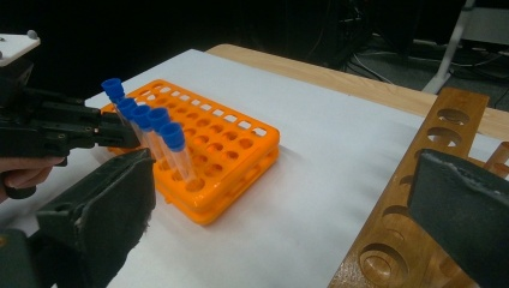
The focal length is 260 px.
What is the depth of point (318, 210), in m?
0.258
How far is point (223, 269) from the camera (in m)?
0.226
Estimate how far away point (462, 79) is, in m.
1.466
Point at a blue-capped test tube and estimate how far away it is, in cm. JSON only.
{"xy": [141, 112], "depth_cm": 21.8}
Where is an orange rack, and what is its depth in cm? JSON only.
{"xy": [232, 142], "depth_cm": 27.6}
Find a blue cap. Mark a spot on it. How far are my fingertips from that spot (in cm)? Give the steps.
Where the fingertips would meet: at (274, 158), depth ≈ 11.2 cm
Blue cap: at (172, 133), depth ≈ 18.7 cm
Forward = object depth - fingertip depth = 18.7 - 11.2 = 7.5 cm
Right of the fingertips ≈ -6.7 cm
Down from the fingertips ≈ -1.4 cm
Distance = √(forward² + right² + down²) = √(7.5² + (-6.7)² + (-1.4)²) = 10.2 cm
